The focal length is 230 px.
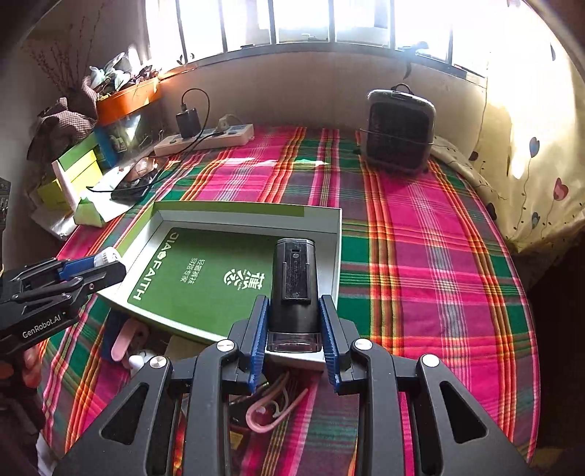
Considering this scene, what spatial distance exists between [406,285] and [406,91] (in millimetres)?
324

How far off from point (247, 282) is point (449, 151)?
1.575 feet

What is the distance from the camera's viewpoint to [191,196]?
0.313m

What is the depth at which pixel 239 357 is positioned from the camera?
0.236 ft

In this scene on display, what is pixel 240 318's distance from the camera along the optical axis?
181mm

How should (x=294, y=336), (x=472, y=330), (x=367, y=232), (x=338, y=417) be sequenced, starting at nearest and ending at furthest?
(x=294, y=336)
(x=338, y=417)
(x=472, y=330)
(x=367, y=232)

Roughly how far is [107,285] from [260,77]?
544mm

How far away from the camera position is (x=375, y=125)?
289 mm

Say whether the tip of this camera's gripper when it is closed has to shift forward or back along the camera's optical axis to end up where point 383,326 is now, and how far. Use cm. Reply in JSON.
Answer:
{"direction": "forward", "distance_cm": 3.9}

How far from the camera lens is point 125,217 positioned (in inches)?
11.81

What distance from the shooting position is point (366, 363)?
0.069 meters

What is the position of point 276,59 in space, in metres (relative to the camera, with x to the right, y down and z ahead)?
(-0.033, -0.439, 0.396)

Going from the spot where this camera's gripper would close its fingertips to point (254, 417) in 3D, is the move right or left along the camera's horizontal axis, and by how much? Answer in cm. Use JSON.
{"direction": "left", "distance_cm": 2.5}

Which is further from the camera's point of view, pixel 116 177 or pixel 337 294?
pixel 116 177

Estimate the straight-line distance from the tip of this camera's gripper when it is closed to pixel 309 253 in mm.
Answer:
34

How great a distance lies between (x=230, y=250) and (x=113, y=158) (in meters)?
0.609

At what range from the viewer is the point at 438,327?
159 millimetres

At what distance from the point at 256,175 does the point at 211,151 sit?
171 mm

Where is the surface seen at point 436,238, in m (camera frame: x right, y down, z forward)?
(0.173, -0.008, 0.229)

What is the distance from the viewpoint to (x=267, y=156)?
384mm

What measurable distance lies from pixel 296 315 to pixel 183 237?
0.659ft

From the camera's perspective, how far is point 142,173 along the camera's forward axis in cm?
36.1

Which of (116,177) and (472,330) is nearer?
(472,330)

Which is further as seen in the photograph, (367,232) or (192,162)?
(192,162)

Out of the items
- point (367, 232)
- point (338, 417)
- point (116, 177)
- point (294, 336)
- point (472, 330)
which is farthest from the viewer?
point (116, 177)

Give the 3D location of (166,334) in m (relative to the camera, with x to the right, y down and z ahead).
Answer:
(-0.112, 0.080, 0.168)

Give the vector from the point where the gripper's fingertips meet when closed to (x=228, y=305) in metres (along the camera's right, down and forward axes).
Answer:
(-0.057, 0.016, 0.061)
